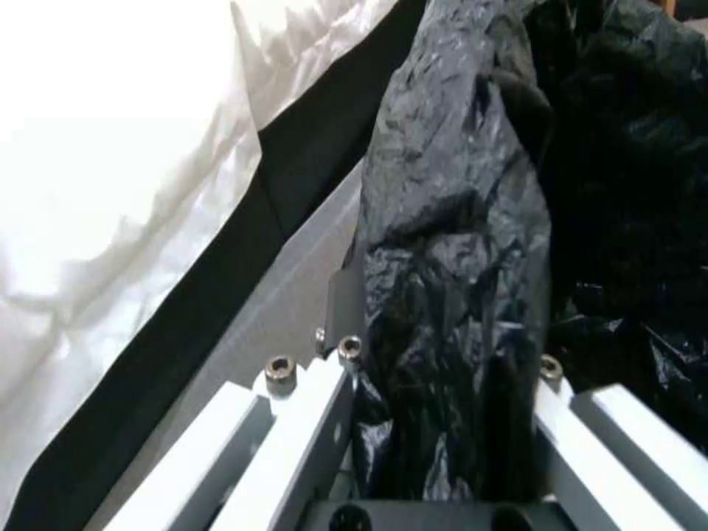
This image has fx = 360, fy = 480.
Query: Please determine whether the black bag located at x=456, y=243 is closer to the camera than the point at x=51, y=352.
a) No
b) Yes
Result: b
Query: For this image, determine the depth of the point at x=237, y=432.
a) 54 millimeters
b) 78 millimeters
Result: b
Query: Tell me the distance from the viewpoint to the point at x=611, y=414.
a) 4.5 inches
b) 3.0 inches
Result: b
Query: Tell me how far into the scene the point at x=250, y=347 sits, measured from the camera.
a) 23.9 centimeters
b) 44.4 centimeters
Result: b
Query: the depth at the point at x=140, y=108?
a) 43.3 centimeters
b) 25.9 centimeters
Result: b
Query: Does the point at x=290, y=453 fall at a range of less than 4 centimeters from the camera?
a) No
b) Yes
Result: a
